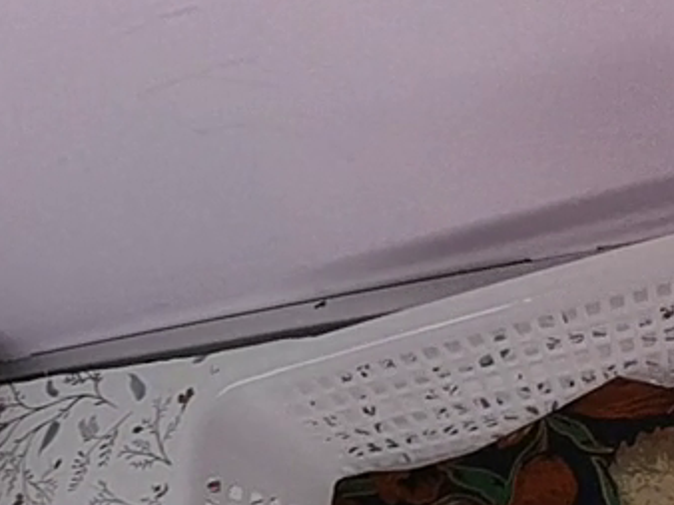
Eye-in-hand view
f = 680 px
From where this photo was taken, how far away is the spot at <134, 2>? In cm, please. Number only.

28.4

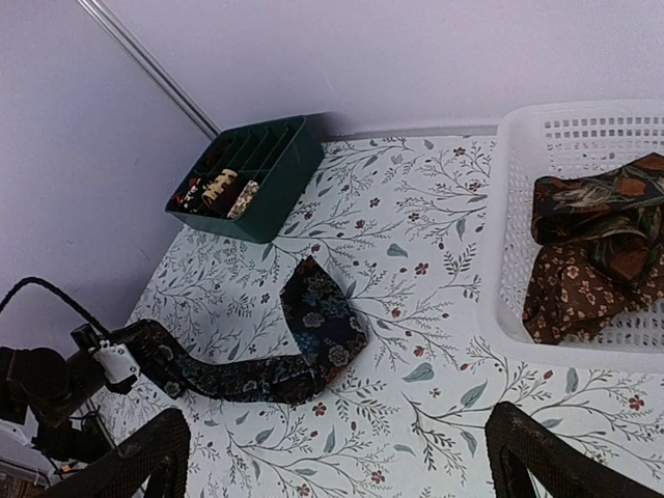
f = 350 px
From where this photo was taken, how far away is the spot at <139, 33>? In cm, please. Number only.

61.9

